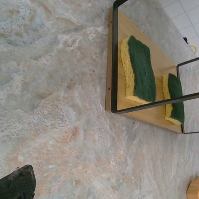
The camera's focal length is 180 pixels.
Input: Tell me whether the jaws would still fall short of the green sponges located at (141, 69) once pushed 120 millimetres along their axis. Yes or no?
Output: Yes.
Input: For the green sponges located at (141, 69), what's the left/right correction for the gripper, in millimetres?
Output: 36 millimetres right.
